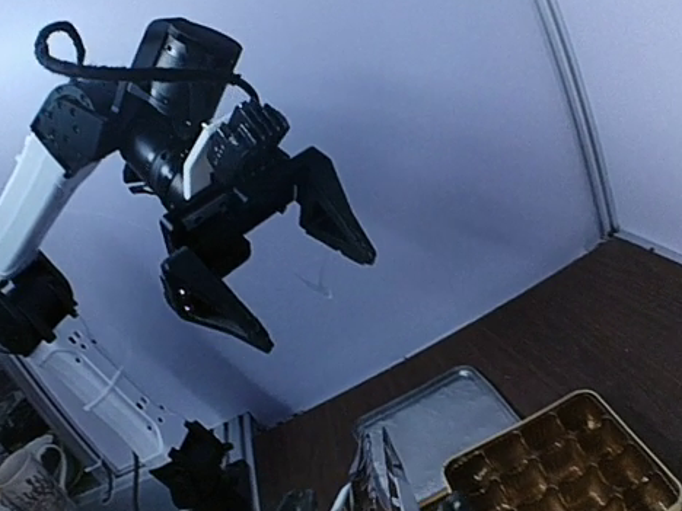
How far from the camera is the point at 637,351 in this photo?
0.54m

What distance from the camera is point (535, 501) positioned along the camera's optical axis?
39.5cm

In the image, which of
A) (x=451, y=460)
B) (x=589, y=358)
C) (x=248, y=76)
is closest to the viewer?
(x=451, y=460)

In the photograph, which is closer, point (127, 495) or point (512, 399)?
point (512, 399)

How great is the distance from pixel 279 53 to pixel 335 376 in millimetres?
515

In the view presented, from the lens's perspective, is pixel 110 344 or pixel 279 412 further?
pixel 279 412

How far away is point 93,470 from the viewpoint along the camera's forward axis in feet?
2.44

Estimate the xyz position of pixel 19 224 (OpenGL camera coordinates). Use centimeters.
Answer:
(-29.8, 2.7, -39.2)

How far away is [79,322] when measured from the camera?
505 mm

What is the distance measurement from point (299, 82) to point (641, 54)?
0.48 metres

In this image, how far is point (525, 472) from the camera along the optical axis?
0.43 m

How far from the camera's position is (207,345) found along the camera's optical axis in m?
0.75

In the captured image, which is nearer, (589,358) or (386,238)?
(589,358)

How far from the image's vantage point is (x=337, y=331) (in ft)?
2.58

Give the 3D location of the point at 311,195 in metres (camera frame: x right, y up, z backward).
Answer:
(-0.020, 0.040, -0.331)

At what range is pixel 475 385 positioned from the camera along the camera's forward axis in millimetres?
630

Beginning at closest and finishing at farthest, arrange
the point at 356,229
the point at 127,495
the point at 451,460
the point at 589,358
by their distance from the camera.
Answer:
the point at 356,229
the point at 451,460
the point at 589,358
the point at 127,495

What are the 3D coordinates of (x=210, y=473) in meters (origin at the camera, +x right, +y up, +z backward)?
(-0.158, -0.260, -0.538)

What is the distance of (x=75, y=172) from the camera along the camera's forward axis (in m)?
0.35

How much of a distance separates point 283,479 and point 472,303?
42.3 centimetres

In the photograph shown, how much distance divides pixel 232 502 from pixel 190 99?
1.639 feet

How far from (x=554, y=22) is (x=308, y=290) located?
583 mm

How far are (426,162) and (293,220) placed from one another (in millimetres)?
217
